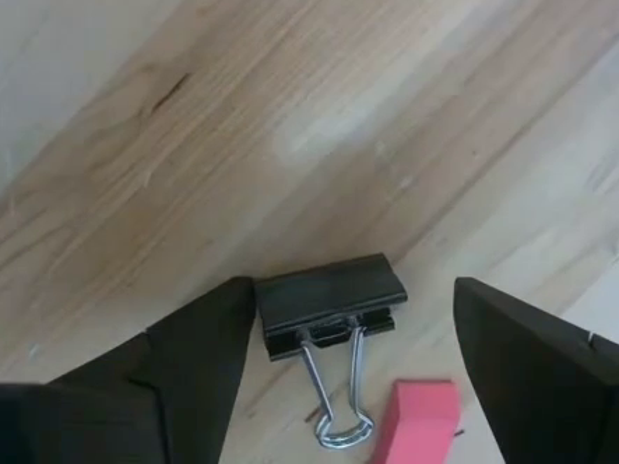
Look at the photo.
Must the pink eraser located at x=421, y=422 go left or right to be in the horizontal centre of the picture?
A) right
B) left
Answer: B)
To end up at the pink eraser located at x=421, y=422, should the black binder clip located at x=324, y=303 be nudged left or right?
A) left
B) right
Answer: B)
To head to the black binder clip located at x=324, y=303, should the pink eraser located at x=421, y=422 move down or up in the image?
A) down
B) up
Answer: B)
